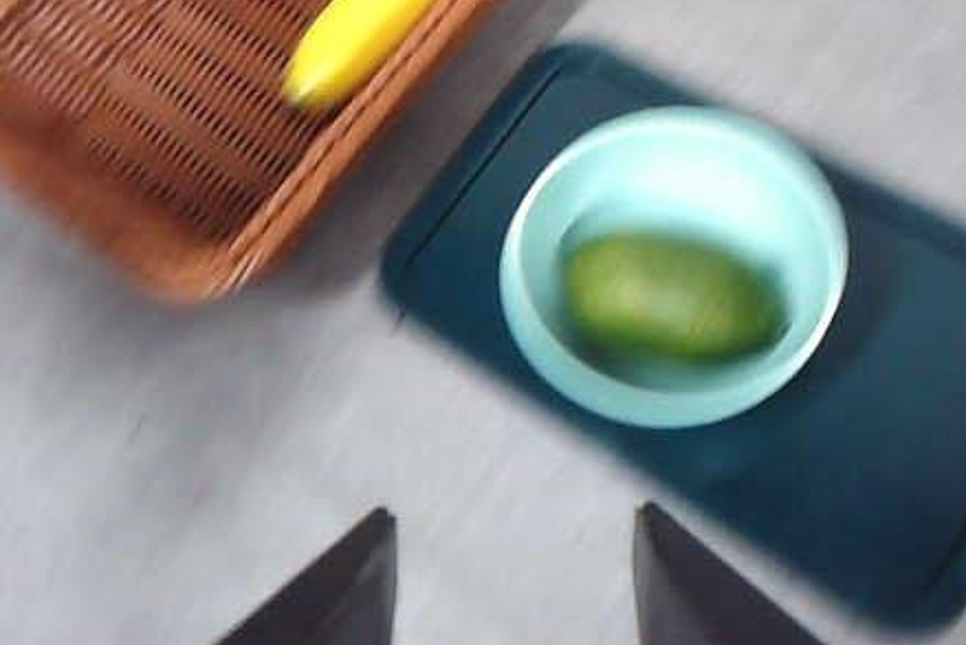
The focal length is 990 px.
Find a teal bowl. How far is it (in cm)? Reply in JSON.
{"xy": [674, 177], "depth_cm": 38.8}
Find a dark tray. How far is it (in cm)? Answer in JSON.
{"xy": [956, 436], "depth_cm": 37.6}
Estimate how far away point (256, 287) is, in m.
0.448
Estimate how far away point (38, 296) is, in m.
0.463
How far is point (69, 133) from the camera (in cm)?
47.7
